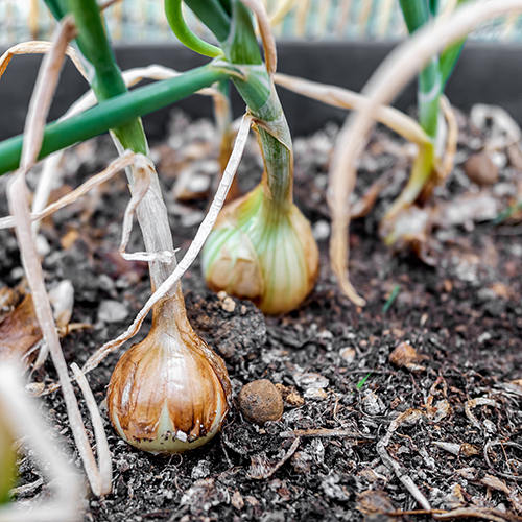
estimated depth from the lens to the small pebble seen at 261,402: 35.4cm.
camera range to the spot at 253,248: 41.1cm.
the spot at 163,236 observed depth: 33.7cm.
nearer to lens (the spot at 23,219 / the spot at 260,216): The spot at 23,219.
